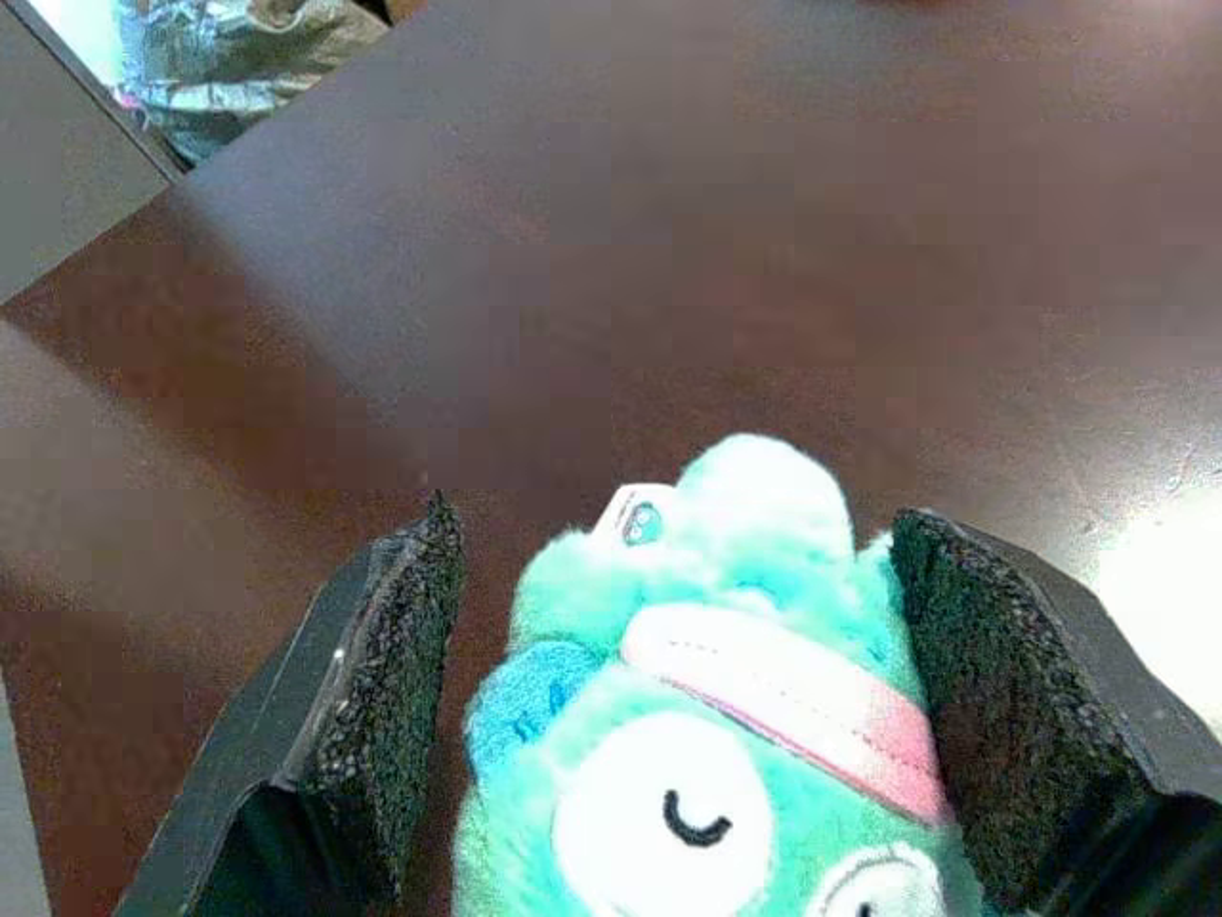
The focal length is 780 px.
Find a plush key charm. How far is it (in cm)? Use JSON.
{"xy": [709, 747], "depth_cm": 8.8}
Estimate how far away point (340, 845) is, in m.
0.069
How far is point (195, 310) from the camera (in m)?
0.244
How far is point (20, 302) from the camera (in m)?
0.285
